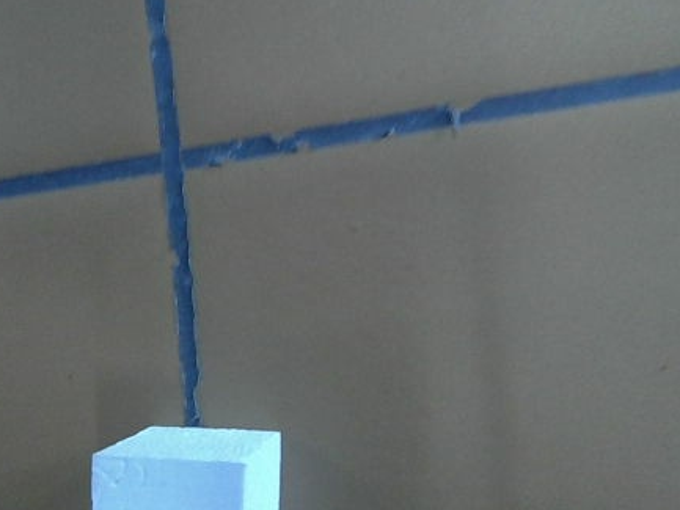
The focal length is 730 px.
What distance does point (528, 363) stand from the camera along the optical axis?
304 millimetres

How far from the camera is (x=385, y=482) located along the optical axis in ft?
1.014

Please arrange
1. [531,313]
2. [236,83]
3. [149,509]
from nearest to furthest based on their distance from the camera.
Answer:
[149,509] → [531,313] → [236,83]

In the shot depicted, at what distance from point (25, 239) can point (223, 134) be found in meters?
0.108

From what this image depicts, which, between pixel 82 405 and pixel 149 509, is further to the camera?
pixel 82 405

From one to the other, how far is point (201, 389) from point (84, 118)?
0.139 m

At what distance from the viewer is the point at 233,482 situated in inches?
10.00

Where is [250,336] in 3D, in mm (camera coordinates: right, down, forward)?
(-40, 36, 319)

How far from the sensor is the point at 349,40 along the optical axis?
0.320 meters

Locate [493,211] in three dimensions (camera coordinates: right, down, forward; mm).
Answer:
(64, -18, 309)

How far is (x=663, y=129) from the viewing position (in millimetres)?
303

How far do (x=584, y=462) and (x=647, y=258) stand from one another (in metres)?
0.085

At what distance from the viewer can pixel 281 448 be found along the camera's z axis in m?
0.315

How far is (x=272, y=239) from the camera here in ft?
1.050

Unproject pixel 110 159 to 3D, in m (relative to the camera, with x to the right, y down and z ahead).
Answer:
(-0.107, -0.045, 0.331)

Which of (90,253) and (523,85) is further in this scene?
(90,253)

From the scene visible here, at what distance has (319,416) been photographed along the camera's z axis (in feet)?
1.029

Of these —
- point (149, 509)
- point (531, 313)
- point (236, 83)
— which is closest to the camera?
point (149, 509)

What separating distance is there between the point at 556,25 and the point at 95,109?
208 millimetres

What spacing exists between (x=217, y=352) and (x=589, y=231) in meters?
0.165

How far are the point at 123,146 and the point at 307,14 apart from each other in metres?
0.103

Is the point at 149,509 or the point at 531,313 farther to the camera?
the point at 531,313

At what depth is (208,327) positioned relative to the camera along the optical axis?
1.056 ft
